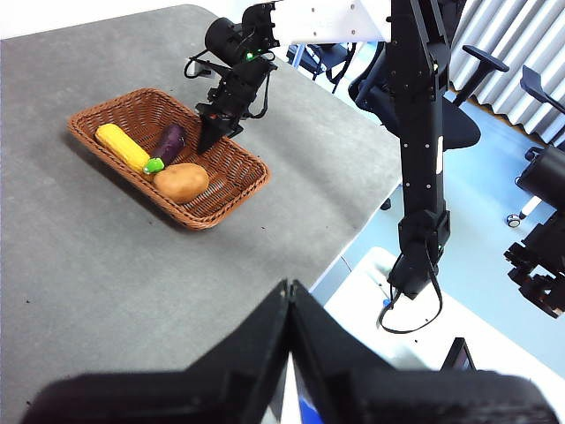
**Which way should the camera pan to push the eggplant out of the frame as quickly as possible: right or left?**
right

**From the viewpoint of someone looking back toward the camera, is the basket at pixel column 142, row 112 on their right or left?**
right

